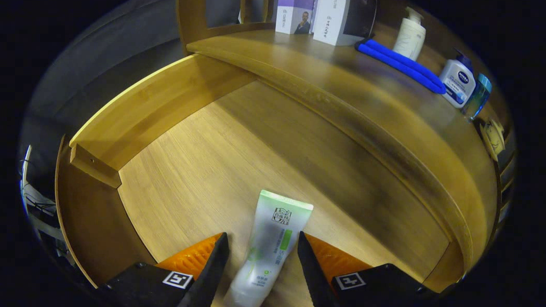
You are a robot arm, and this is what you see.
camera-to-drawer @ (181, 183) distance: 0.175 m
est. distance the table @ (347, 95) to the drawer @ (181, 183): 0.191 m
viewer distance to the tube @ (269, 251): 0.122 m
